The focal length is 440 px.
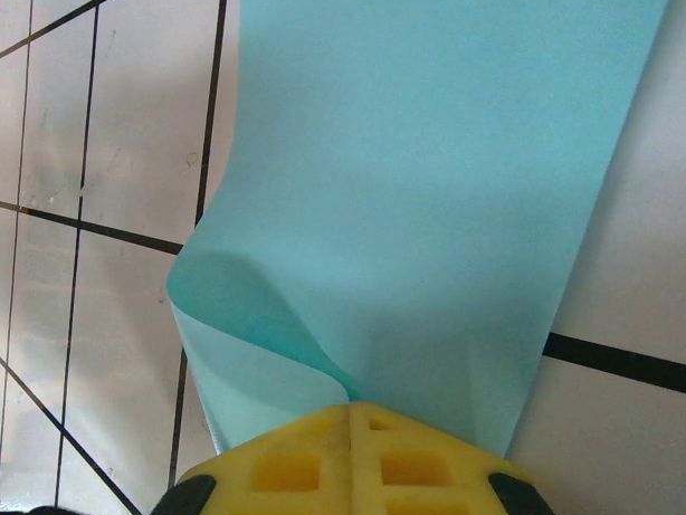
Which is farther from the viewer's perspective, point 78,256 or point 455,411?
point 78,256

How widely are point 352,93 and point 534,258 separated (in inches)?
2.16

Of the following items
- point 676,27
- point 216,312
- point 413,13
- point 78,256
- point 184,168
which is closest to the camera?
point 676,27

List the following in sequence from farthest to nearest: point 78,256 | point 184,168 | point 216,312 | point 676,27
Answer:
point 78,256, point 184,168, point 216,312, point 676,27

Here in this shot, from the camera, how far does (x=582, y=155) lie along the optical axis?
0.231 feet

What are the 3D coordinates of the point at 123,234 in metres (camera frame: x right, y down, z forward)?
(-0.087, -0.009, 0.173)

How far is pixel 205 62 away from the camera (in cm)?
14.0

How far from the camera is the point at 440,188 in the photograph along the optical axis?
0.279 feet

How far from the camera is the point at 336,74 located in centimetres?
10.4

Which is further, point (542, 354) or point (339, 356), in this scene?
point (339, 356)

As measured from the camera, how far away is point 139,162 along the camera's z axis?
16.6cm

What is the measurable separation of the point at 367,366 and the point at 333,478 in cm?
3.2

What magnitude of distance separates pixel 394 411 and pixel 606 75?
6.9 cm

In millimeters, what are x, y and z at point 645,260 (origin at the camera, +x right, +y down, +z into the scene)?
(44, 1, 65)

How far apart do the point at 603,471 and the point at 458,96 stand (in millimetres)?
68

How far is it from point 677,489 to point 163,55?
7.08 inches

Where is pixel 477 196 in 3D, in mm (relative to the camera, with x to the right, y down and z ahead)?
(25, -11, 81)

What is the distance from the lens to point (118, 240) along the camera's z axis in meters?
0.175

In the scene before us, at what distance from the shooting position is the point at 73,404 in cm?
20.1

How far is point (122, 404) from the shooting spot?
169 mm

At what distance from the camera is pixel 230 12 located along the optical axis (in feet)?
0.432

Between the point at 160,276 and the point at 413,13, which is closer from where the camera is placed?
the point at 413,13

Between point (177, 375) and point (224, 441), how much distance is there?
1.70 inches
